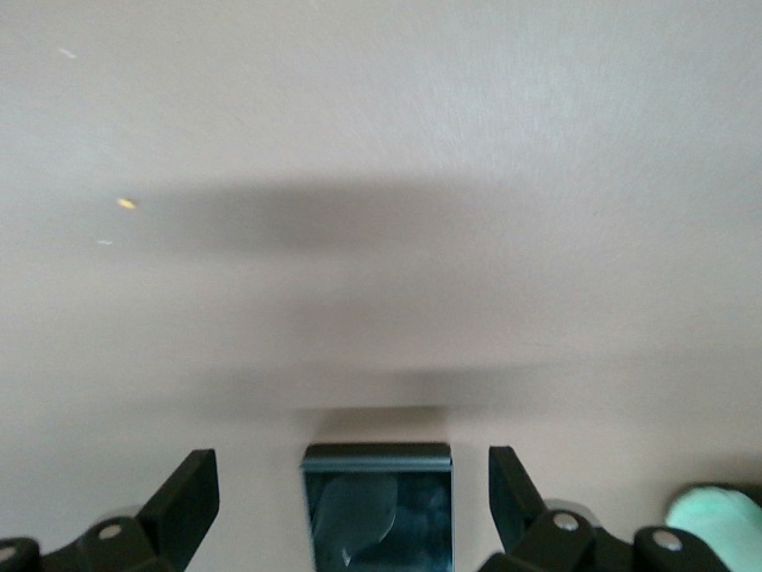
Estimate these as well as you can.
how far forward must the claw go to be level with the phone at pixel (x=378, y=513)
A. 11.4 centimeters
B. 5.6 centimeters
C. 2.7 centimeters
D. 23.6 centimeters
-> B. 5.6 centimeters
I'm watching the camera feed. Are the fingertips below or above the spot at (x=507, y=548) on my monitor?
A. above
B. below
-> A. above
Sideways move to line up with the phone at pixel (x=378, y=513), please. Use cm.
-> right 0.9 centimeters
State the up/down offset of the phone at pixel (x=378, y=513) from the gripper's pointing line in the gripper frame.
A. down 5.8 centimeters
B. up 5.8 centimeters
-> A. down 5.8 centimeters
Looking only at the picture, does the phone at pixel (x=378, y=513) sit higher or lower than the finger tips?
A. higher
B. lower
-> B. lower
